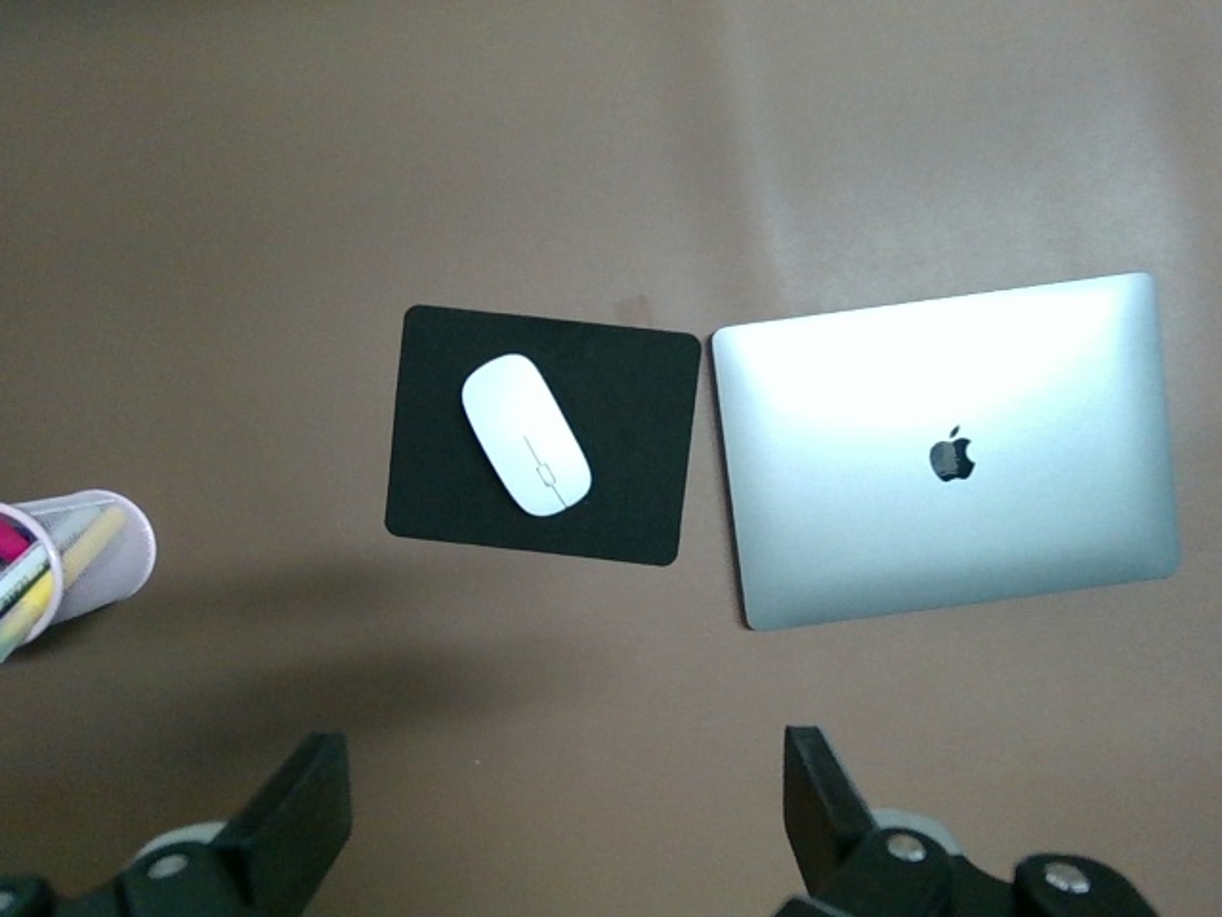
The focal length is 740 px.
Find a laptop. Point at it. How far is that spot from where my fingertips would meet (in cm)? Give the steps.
Where the fingertips would meet: at (570, 746), depth: about 16.4 cm
Laptop: at (961, 449), depth: about 50.4 cm
Ahead = object depth - fingertip depth = 50.4 - 16.4 = 34.0 cm
Right of the fingertips: about 24.6 cm
Down from the fingertips: about -7.4 cm
Total distance = sqrt(ahead^2 + right^2 + down^2) = sqrt(34.0^2 + 24.6^2 + (-7.4)^2) = 42.6 cm
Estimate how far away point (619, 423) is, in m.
0.514
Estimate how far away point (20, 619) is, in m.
0.417
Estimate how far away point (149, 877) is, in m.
0.101
